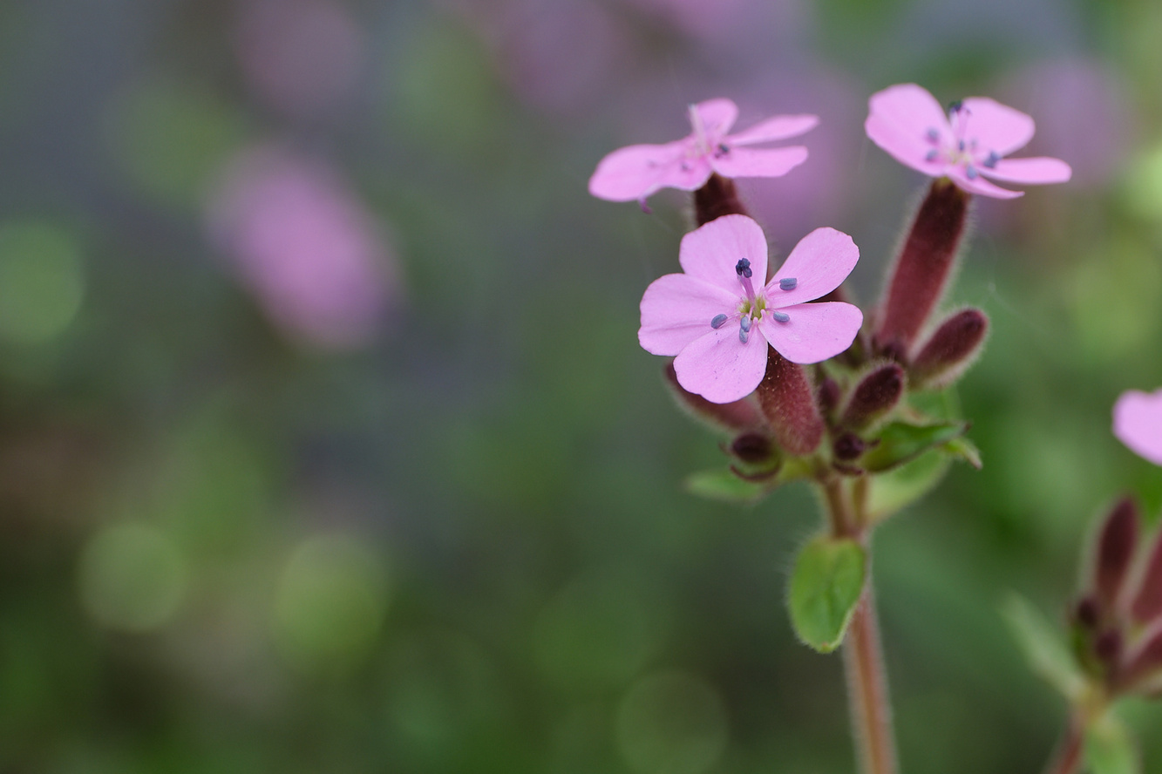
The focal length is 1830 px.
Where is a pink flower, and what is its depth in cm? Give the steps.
Pixel: (702, 154)
Opposite edges: (589, 180), (818, 121)
Apparent size = sqrt((818 - 589)^2 + (180 - 121)^2) = 236 px
Physical size ≈ 1.2 cm
Distance = focal length * physical size / apparent size = 1830 * 1.2 / 236 = 9.3 cm
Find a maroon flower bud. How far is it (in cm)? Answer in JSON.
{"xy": [922, 263], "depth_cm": 10.0}
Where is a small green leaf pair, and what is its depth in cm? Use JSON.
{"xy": [826, 589], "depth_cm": 9.4}
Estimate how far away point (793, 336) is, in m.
0.087
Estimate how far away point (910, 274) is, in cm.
10.0
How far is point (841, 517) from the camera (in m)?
0.100
